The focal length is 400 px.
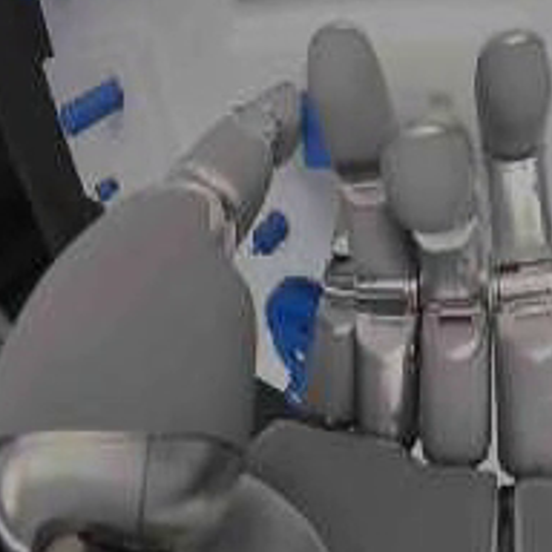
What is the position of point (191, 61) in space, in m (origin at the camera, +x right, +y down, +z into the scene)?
(-0.043, -0.084, 0.176)

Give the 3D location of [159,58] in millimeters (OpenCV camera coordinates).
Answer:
(-63, -91, 188)

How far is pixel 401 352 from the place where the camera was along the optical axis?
0.09m

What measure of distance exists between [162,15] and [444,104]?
5.60 inches

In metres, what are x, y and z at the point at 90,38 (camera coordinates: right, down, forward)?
(-0.125, -0.122, 0.220)

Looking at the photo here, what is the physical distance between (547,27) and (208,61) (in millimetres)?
142

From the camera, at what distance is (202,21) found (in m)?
0.16

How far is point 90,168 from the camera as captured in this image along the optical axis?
0.28 metres

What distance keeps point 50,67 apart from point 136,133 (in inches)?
4.44

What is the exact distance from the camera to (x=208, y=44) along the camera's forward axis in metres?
0.16

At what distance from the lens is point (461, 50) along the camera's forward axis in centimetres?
9.7

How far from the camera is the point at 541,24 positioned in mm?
85

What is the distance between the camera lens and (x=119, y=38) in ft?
0.61

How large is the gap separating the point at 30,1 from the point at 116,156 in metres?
0.16

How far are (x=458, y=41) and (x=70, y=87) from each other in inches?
10.01

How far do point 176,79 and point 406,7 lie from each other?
0.413 feet

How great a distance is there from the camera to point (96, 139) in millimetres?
251

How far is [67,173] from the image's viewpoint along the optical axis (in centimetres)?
36.5
